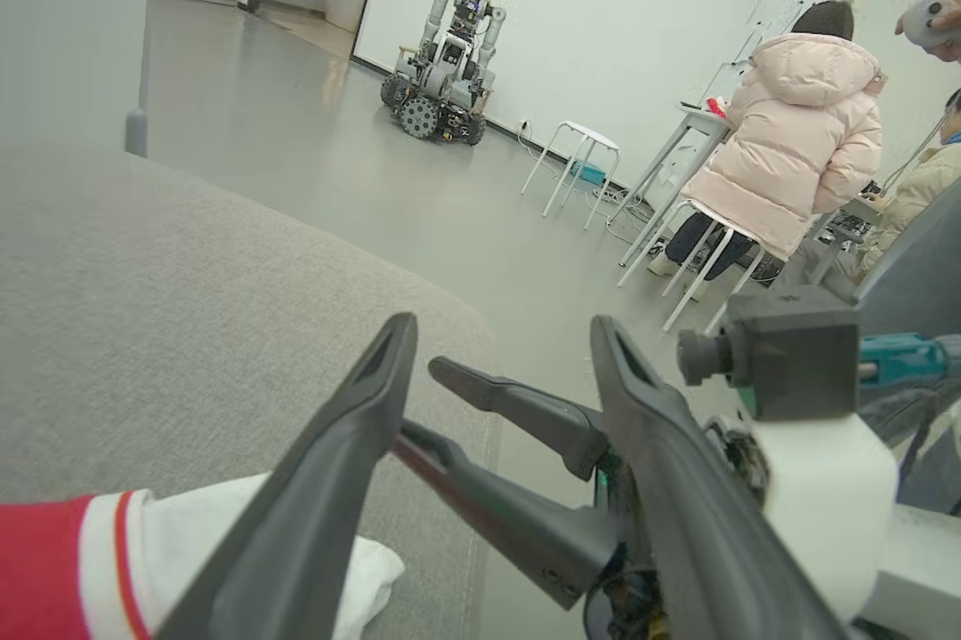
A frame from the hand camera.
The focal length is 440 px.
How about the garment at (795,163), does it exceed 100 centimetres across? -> No
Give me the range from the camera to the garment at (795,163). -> Roughly 59.5 inches
